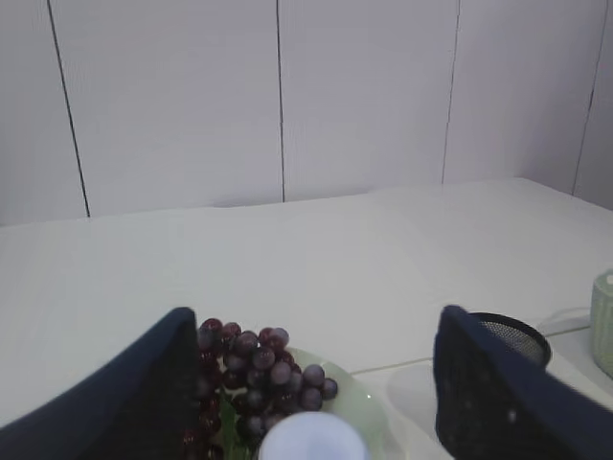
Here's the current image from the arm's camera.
Operator: Report the depth value at the surface at (62, 348). A rough figure will do.
Robot: Somewhere near 548 mm.
Operator: Can you tell if the surface at (377, 260) is more than 600 mm away from the camera? Yes or no?
Robot: yes
Operator: How much farther into the scene does the surface at (465, 14) lie than the surface at (118, 276)? A rough figure will do.
Robot: 291 mm, approximately.
Operator: How far away from the viewer does the surface at (563, 441) sit? A rough figure will do.
Robot: Estimated at 65 mm.
Operator: Estimate depth: the surface at (237, 187). A rough figure will do.
Robot: About 1012 mm.
Operator: How far from the camera would you say the surface at (238, 333) is? A rough figure will do.
Robot: About 426 mm from the camera.
